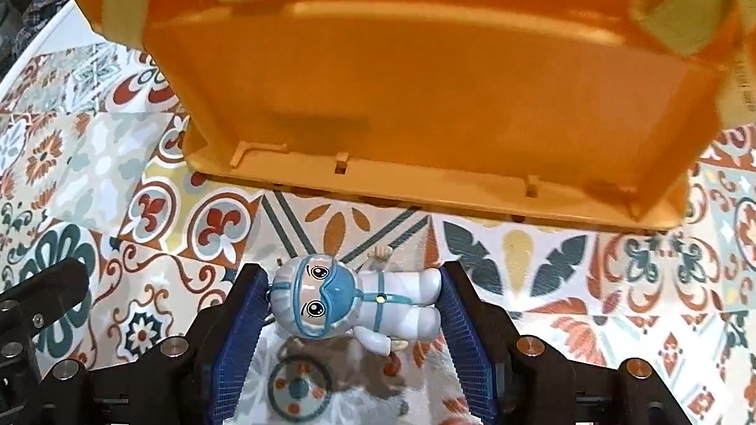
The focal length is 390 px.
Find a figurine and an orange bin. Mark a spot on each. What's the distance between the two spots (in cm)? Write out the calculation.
Figurine: pixel (315, 298), depth ≈ 10.1 cm
Orange bin: pixel (455, 45), depth ≈ 10.9 cm
Gap across the image ≈ 8.3 cm
Depth gap = 10.9 - 10.1 = 0.8 cm
Total distance = sqrt(gap across the image^2 + depth gap^2) = sqrt(8.3^2 + 0.8^2) = 8.3 cm
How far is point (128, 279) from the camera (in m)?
0.20
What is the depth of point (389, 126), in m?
0.17
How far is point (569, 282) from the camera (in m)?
0.16
